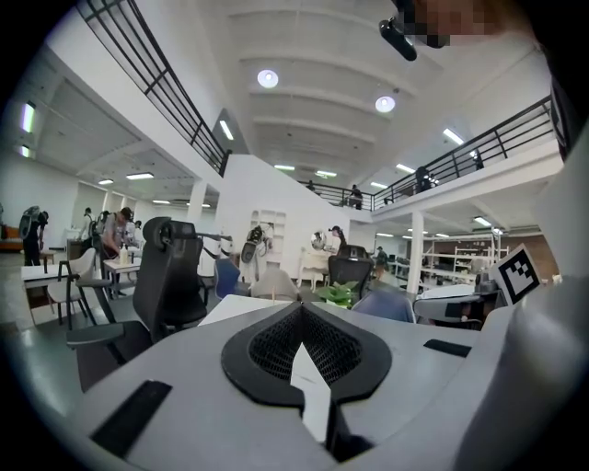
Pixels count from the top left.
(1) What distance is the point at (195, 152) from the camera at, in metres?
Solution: 2.250m.
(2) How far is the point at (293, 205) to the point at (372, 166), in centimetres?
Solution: 478.1cm.
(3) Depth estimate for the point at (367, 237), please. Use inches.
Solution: 231.7in.
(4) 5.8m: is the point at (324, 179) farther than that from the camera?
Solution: Yes.
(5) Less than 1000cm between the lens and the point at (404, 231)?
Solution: Yes.
